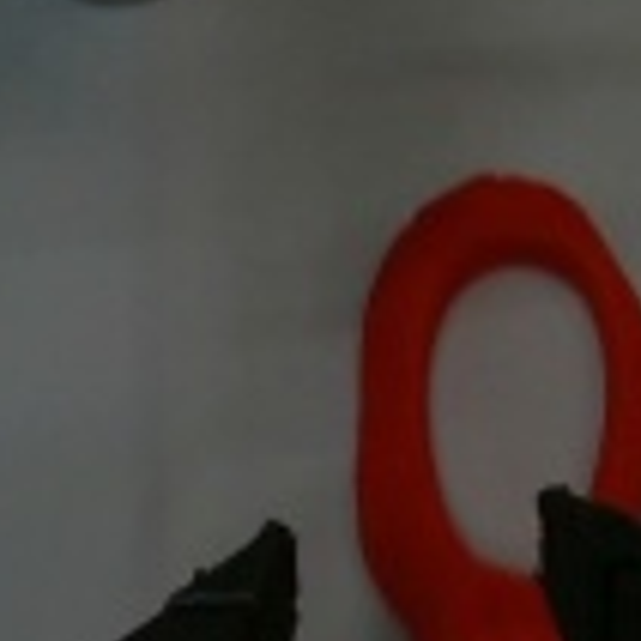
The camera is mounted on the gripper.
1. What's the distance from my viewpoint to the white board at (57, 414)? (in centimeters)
20.5cm from the camera.
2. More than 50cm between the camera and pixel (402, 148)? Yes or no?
no
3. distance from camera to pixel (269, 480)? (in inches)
The camera is 7.7in from pixel (269, 480).
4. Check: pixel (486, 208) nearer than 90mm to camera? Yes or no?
no
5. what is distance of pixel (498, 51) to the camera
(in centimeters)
23.4cm or so.
